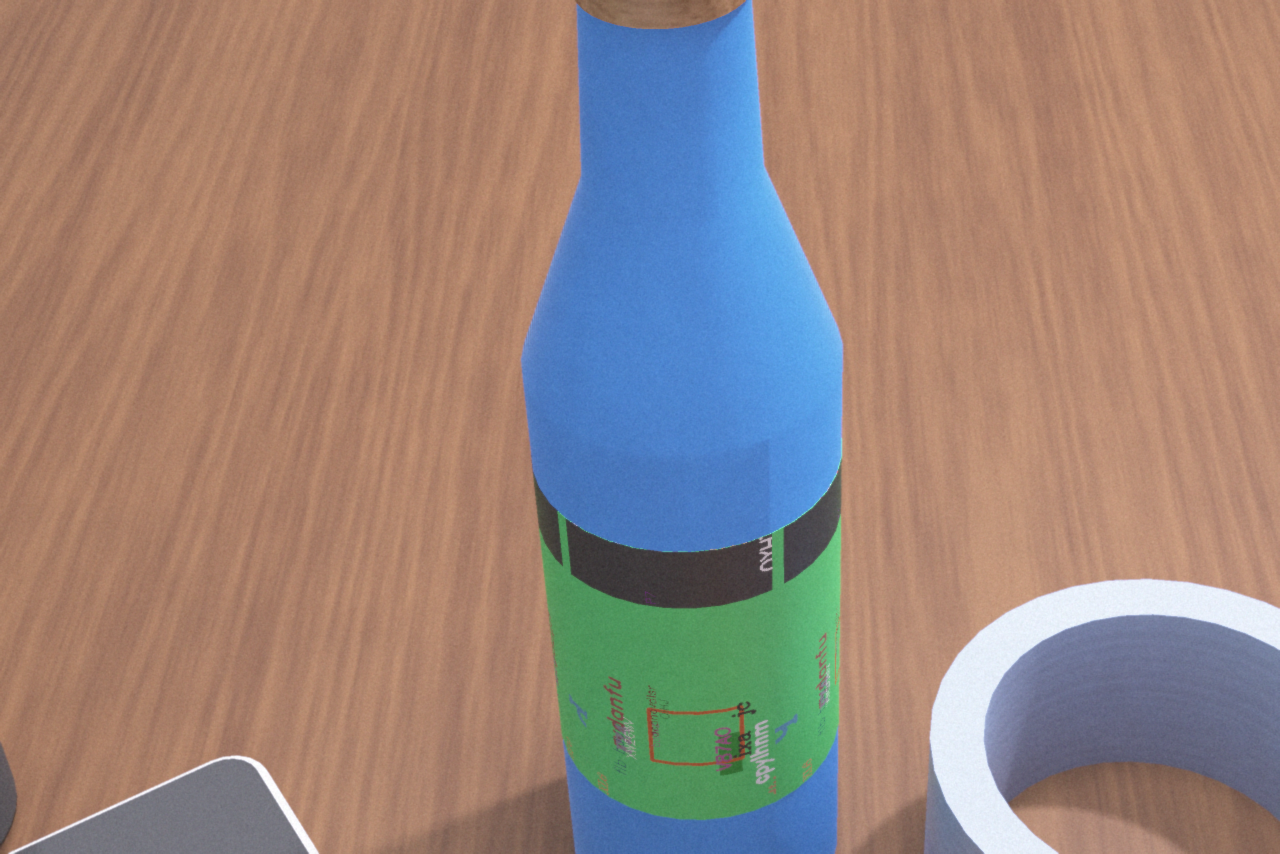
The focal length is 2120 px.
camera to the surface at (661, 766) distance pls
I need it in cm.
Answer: The depth is 43 cm.
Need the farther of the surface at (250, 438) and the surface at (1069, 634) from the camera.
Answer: the surface at (250, 438)
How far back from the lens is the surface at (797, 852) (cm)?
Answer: I'd estimate 45 cm.
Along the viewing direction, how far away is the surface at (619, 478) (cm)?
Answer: Roughly 38 cm from the viewpoint.
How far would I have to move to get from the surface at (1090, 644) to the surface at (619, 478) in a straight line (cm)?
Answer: They're about 14 cm apart.
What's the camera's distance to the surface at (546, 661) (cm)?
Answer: It's 53 cm away.
